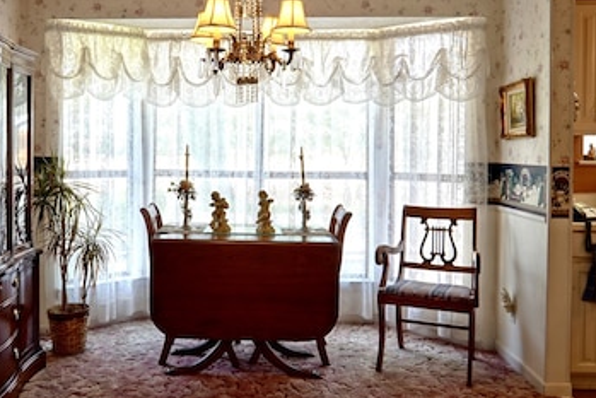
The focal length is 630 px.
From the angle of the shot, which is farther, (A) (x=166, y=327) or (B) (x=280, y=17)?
(A) (x=166, y=327)

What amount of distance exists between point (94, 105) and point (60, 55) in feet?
1.36

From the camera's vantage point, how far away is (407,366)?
378cm

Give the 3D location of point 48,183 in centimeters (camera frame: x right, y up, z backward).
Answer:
(-149, 9, -358)

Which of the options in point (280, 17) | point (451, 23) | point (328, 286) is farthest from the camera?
point (451, 23)

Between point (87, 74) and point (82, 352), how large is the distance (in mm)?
1827

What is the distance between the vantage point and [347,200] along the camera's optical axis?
182 inches

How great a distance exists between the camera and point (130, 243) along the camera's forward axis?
444cm

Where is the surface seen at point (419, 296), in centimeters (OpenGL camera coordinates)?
(65, -53, -360)

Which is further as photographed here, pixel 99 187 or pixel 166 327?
pixel 99 187

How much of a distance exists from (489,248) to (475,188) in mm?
394

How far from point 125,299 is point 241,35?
93.4 inches

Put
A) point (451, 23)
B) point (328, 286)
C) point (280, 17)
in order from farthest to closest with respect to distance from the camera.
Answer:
point (451, 23)
point (328, 286)
point (280, 17)

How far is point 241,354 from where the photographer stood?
381cm

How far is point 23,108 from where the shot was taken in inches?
125

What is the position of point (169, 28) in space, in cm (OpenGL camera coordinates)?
(-91, 122, -432)

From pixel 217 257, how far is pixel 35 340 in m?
1.15

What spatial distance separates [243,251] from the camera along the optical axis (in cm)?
339

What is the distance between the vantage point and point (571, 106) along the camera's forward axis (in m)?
3.37

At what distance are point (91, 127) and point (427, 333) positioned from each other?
2.69 meters

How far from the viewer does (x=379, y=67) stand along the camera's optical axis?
4424mm

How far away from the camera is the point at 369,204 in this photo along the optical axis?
4.60 metres

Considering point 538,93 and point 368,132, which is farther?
point 368,132
